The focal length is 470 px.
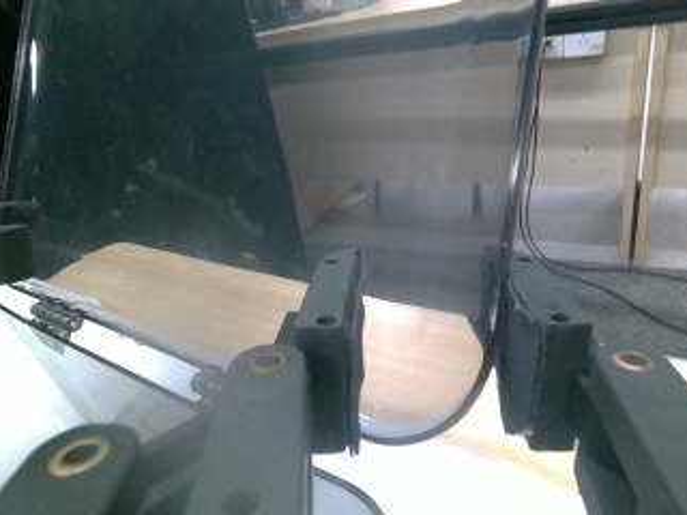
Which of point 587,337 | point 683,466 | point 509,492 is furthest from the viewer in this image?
point 509,492

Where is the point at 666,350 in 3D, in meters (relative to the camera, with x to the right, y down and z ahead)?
(0.742, 0.215, 1.004)

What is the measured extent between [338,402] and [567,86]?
119.8 cm

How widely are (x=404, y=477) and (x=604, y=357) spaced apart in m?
0.153

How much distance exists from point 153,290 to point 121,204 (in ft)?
0.135

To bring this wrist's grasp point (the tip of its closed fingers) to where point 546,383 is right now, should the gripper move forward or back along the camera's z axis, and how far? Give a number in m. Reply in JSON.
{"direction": "back", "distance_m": 0.039}

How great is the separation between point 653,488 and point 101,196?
0.219m

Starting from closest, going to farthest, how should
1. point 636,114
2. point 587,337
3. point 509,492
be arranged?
point 587,337, point 509,492, point 636,114

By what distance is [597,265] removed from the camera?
1.294 meters

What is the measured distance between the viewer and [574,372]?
0.071 m

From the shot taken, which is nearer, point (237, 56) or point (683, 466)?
point (683, 466)

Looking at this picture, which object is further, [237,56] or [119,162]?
[119,162]

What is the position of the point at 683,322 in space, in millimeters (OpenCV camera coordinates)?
(822, 158, 1052)

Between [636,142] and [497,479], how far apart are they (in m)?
1.154

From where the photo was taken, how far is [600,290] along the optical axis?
47.67 inches

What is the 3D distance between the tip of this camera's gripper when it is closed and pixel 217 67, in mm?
130

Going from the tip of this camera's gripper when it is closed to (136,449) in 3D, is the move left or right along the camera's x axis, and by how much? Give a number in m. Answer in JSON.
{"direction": "left", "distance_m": 0.044}

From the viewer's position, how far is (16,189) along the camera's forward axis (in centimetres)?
22.5

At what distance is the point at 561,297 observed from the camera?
7.7cm

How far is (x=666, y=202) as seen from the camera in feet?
3.970

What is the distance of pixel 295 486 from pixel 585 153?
128.3 cm

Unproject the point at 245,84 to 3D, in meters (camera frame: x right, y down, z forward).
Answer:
(-0.037, -0.066, 0.182)

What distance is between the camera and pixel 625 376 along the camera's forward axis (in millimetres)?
60

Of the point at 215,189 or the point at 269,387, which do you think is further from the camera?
the point at 215,189

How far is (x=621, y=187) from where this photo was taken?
114.5cm

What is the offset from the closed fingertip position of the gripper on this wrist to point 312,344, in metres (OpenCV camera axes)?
(-0.023, 0.005, -0.037)

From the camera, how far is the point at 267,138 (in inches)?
7.11
